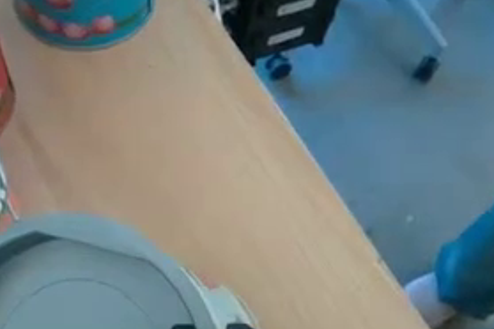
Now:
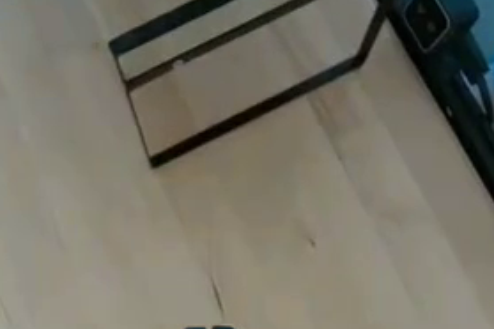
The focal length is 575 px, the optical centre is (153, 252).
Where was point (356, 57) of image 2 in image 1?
out of view
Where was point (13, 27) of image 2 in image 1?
out of view
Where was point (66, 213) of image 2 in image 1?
out of view
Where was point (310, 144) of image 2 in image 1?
out of view
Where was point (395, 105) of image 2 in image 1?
out of view
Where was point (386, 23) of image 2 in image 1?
out of view
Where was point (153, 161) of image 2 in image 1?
out of view
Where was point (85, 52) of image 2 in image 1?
out of view
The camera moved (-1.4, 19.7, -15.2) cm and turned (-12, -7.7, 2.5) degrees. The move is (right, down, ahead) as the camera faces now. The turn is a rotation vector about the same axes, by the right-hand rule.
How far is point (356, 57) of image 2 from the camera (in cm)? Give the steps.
In image 1: out of view, so can't triangulate
Estimated depth ≈ 48.4 cm
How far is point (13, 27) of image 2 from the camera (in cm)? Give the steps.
In image 1: out of view, so can't triangulate
Estimated depth ≈ 52.9 cm
